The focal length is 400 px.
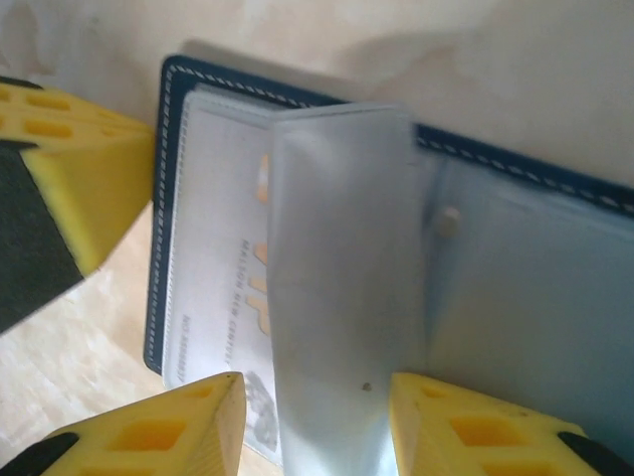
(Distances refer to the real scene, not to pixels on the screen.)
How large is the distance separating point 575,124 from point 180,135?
0.284 feet

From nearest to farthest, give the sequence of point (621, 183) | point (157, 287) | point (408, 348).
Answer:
point (621, 183) < point (408, 348) < point (157, 287)

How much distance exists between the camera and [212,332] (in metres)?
0.112

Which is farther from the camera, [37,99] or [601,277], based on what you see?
[37,99]

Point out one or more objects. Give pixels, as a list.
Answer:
- clear sleeve leaf [341,258]

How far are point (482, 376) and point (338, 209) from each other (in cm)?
4.9

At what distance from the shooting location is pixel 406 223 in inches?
3.16

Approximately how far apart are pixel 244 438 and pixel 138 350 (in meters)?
0.065

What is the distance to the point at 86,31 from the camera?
0.124 meters

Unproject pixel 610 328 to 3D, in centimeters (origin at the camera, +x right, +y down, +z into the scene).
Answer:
(5.4, 1.7, 7.2)

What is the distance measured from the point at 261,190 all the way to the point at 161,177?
0.036 m

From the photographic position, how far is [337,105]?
0.083 meters

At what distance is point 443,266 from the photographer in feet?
0.279

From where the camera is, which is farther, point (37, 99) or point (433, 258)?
point (37, 99)

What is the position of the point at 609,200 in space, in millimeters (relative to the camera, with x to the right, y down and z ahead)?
(50, -6, 67)

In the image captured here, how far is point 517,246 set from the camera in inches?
3.01

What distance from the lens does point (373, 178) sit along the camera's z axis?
0.258 feet

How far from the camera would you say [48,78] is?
14.0 centimetres
